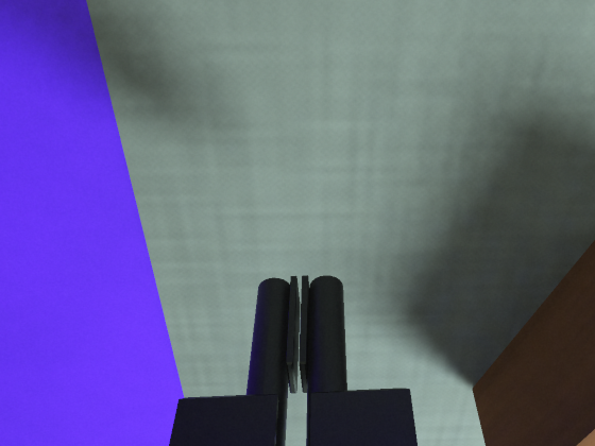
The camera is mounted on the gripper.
For alignment with the block located at (593, 362), would you move the gripper left or right?
[A] right [B] left
=> [A] right
lateral offset of the surface at (111, 70) from the gripper fingers?
[A] right by 0.039 metres [B] left by 0.039 metres
=> [B] left by 0.039 metres
Say how far the tool tip is from the surface at (164, 329).
[A] 0.068 metres [B] 0.031 metres
=> [A] 0.068 metres
With 0.056 metres more along my pointing direction, would I still be short of the surface at (553, 172)?
[A] Yes [B] No
=> [B] No
Is the surface at (553, 172) on the left or right of the gripper as seen in the photo?
[A] right [B] left
=> [A] right
Along the tool's pointing axis, how far past the tip is the surface at (111, 70)?
[A] 0.026 metres [B] 0.004 metres [C] 0.013 metres [D] 0.007 metres
=> [A] 0.026 metres
